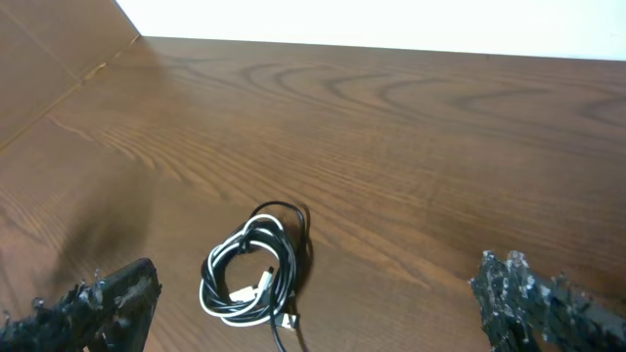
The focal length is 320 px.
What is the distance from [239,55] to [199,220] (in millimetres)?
390

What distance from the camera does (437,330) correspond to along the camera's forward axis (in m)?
0.267

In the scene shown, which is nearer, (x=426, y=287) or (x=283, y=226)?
(x=426, y=287)

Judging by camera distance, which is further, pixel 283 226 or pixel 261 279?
pixel 283 226

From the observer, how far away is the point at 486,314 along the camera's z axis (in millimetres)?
86

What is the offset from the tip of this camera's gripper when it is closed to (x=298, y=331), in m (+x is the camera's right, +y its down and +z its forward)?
(-0.010, 0.115, 0.205)

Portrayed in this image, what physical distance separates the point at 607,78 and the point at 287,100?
0.411 metres

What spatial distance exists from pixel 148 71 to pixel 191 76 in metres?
0.160

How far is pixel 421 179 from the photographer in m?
0.358

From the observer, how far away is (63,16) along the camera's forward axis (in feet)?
2.498

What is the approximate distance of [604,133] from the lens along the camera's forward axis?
32.4 centimetres

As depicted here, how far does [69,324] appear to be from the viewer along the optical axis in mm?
65

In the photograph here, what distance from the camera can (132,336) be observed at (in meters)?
0.086

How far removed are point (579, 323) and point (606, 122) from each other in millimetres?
385

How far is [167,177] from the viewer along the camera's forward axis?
0.495 m

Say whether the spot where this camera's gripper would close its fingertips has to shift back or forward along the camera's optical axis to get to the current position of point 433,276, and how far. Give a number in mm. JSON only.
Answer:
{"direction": "forward", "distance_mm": 198}

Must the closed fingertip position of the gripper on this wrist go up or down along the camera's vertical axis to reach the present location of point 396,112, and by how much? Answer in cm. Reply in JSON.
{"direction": "up", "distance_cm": 11.8}

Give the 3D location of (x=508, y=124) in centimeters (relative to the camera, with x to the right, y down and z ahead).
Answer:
(23.0, -5.8, 36.6)

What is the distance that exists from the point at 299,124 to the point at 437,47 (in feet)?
0.780

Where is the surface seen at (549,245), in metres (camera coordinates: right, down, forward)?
(0.212, 0.063, 0.279)

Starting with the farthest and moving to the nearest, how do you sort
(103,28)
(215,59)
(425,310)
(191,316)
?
(103,28) > (215,59) > (191,316) > (425,310)

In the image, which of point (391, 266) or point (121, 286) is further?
point (391, 266)

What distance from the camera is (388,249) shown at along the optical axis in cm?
32.1

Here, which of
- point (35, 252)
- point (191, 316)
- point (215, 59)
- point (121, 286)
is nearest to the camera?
point (121, 286)

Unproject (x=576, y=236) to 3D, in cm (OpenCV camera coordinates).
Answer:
(23.5, 5.4, 27.7)

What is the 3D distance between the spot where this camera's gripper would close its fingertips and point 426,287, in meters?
0.232

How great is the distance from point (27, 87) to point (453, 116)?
93.4cm
